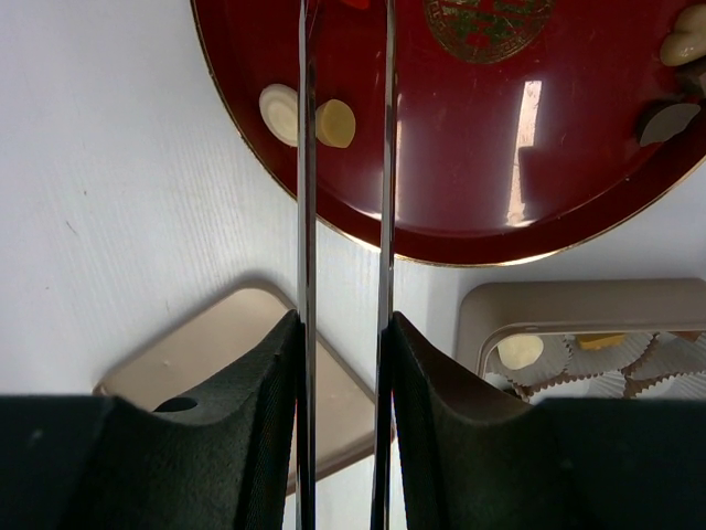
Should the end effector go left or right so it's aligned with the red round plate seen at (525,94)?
right
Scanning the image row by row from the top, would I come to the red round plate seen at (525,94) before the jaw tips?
yes
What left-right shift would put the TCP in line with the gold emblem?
right by 0.076 m
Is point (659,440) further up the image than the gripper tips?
no
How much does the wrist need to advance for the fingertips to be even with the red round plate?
approx. 0.150 m
